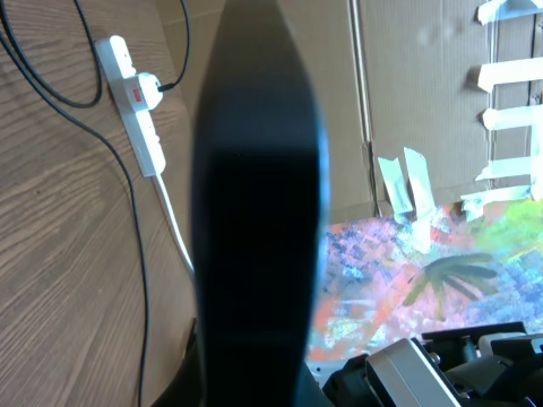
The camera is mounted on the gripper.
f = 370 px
| pixel <370, 343> vs pixel <137, 52> depth delta (cm) | 62 |
| pixel <385, 173> camera distance (cm) | 102 |
| pixel <97, 209> distance from lens (cm) | 42 |
| pixel <411, 179> range from camera (cm) | 103 |
| nearer the camera, pixel <519, 189> or pixel <182, 35> | pixel <182, 35> |
| pixel <137, 52> / pixel <370, 343> distance (cm) | 113 |
